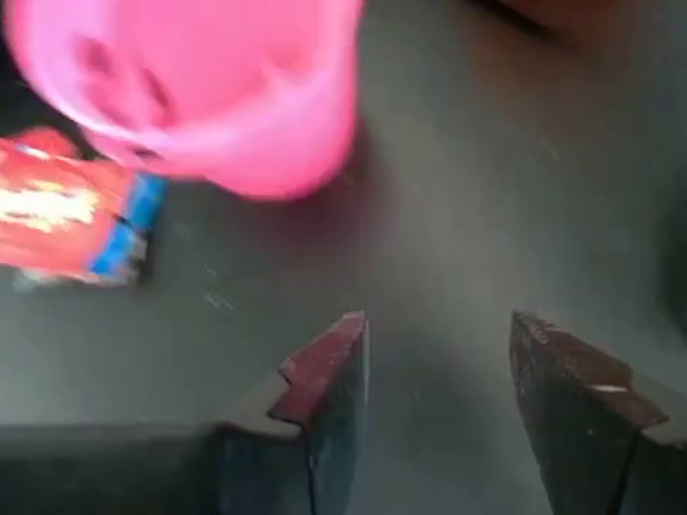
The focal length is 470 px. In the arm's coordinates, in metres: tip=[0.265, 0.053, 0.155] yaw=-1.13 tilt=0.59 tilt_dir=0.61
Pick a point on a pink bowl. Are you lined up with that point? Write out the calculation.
Pink bowl: pixel (199, 86)
Going straight down, the gripper lands at: (448, 347)
Gap right in the image ~ -0.157 m
Gap up in the image ~ 0.165 m
Image right, in the arm's axes = (cos(yaw), sin(yaw)) = (cos(-1.13), sin(-1.13)) = (0.427, -0.904)
Image up, in the arm's axes = (-sin(yaw), cos(yaw)) = (0.904, 0.427)
Move = gap right * image right + gap up * image up = -0.157 * (0.427, -0.904) + 0.165 * (0.904, 0.427) = (0.082, 0.212) m
Target = tip + move = (0.265, 0.053) + (0.082, 0.212) = (0.347, 0.265) m
Length of the move = sqrt(0.082**2 + 0.212**2) = 0.227 m
Lined up (within 0.02 m)? 0.227 >= 0.02, so no
